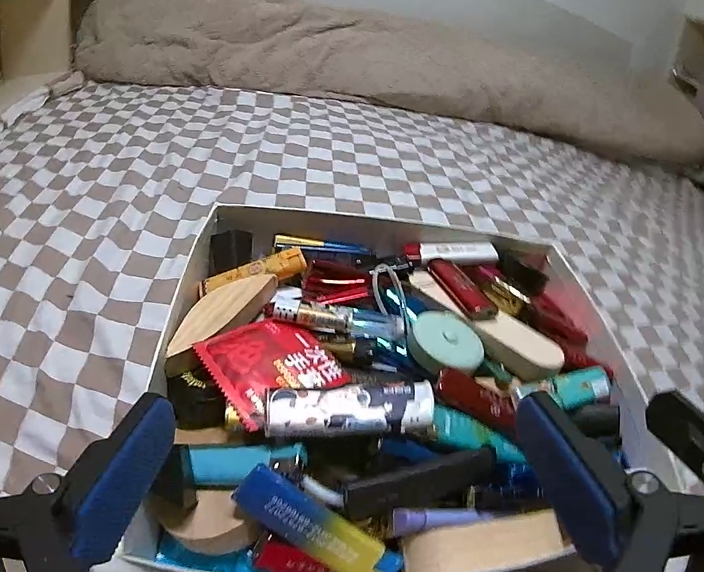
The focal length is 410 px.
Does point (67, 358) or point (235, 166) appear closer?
point (67, 358)

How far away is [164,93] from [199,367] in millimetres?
788

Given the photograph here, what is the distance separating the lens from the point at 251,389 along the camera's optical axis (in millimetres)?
192

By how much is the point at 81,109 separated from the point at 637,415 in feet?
3.141

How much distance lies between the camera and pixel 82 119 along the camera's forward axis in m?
0.603

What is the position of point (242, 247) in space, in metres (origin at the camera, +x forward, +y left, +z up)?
(0.301, 0.083, 0.029)

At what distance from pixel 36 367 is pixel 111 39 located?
850 mm

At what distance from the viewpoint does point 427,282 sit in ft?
0.997

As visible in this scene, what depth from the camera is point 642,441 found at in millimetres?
213

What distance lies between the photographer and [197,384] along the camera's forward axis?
20.4 cm

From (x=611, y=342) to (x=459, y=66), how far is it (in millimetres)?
840

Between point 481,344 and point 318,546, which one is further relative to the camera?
point 481,344

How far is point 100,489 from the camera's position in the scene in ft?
0.213

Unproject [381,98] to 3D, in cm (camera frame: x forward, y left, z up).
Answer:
(88.1, -7.1, 43.5)

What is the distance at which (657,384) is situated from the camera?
1.235 ft

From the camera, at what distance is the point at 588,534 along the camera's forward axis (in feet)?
0.206

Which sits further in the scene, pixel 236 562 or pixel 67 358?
pixel 67 358
